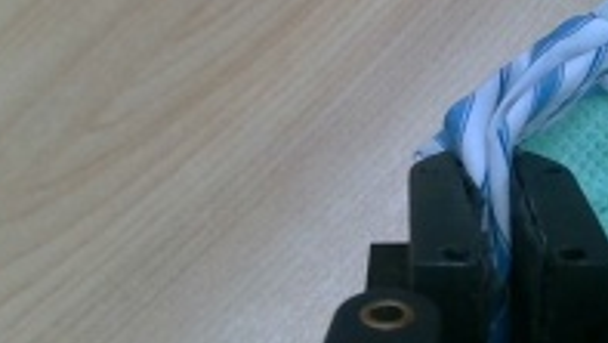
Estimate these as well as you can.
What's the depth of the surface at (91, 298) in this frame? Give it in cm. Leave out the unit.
17.7
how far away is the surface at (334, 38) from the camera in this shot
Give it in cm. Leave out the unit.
18.8
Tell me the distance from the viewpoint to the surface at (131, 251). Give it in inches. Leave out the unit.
7.0
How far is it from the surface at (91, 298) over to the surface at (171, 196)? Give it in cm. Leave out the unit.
3.2
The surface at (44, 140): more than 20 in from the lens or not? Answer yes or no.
No
